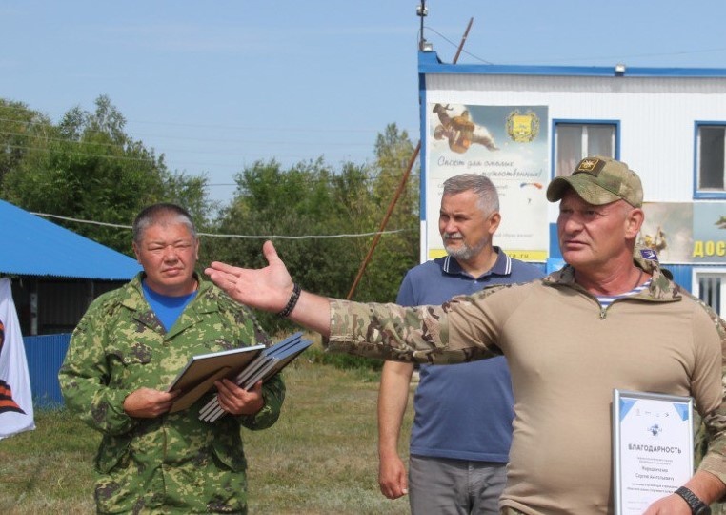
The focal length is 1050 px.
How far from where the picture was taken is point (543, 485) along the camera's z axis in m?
3.26

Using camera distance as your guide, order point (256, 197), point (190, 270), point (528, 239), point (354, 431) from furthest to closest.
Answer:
point (256, 197) > point (528, 239) > point (354, 431) > point (190, 270)

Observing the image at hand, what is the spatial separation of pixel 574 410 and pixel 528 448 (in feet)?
0.67

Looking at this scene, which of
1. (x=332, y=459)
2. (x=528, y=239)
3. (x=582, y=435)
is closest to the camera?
(x=582, y=435)

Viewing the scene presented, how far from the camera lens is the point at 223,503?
453cm

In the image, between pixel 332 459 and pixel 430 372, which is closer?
pixel 430 372

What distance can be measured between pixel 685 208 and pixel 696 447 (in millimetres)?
16425

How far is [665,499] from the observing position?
3.16 meters

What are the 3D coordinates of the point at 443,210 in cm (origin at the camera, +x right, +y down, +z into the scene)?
(38, -22, 489)

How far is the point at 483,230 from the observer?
488cm

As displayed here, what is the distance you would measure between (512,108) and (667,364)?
58.2 ft

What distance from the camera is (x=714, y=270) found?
21062mm

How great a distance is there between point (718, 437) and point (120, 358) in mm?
2477

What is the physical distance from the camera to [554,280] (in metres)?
3.44

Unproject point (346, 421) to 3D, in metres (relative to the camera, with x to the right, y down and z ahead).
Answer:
(-0.25, 2.44, 15.70)

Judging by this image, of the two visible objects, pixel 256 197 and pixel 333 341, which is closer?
pixel 333 341

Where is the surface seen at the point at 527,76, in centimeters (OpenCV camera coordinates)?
(321, -352, 2047)

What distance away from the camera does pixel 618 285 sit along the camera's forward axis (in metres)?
3.42

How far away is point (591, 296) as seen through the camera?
3355 mm

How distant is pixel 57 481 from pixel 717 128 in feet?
51.1

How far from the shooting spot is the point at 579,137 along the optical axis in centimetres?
2086

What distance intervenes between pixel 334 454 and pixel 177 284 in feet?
25.7

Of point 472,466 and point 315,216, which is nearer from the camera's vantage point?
point 472,466
